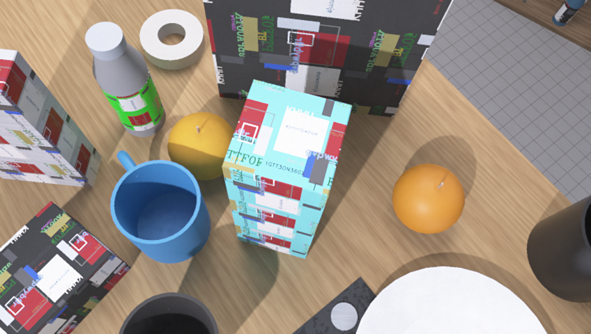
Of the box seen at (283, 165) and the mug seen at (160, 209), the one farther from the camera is the mug.
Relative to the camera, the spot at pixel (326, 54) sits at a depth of 444 millimetres.
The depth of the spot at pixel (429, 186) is 441 millimetres.
